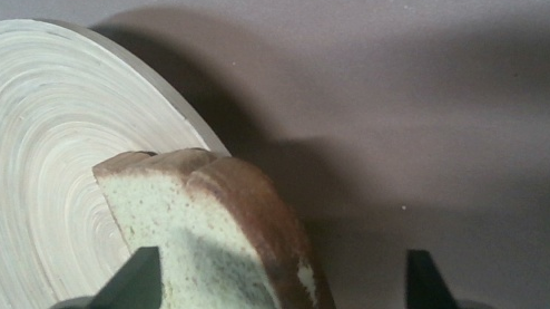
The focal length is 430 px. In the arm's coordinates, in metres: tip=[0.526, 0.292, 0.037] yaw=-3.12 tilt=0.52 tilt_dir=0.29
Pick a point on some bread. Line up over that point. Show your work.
Bread: pixel (221, 272)
Spot straight below the gripper: (288, 262)
Offset right in the picture: about -0.014 m
Offset up in the picture: about 0.005 m, ignoring height (the point only appears below the landing spot because of the viewpoint)
Picture right, in the arm's axes = (cos(yaw), sin(yaw)) = (cos(-3.12), sin(-3.12)) = (-1.000, -0.022)
Picture up, in the arm's axes = (-sin(yaw), cos(yaw)) = (0.022, -1.000)
Move = offset right * picture right + offset up * picture up = -0.014 * (-1.000, -0.022) + 0.005 * (0.022, -1.000) = (0.014, -0.005) m
New position = tip + move = (0.526, 0.292) + (0.014, -0.005) = (0.540, 0.287) m
Length of the move = sqrt(0.014^2 + (-0.005)^2) = 0.015 m
Lined up to begin with (within 0.02 m)? 0.015 < 0.02, so yes
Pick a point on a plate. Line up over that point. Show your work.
Plate: pixel (36, 150)
Spot straight below the gripper: (288, 262)
Offset right in the picture: about -0.206 m
Offset up in the picture: about 0.005 m
Picture right, in the arm's axes = (cos(yaw), sin(yaw)) = (cos(-3.12), sin(-3.12)) = (-1.000, -0.022)
Picture up, in the arm's axes = (-sin(yaw), cos(yaw)) = (0.022, -1.000)
Move = offset right * picture right + offset up * picture up = -0.206 * (-1.000, -0.022) + 0.005 * (0.022, -1.000) = (0.206, 0.000) m
New position = tip + move = (0.526, 0.292) + (0.206, 0.000) = (0.732, 0.292) m
Length of the move = sqrt(0.206^2 + 0.000^2) = 0.206 m
Lined up to begin with (within 0.02 m)? 0.206 >= 0.02, so no
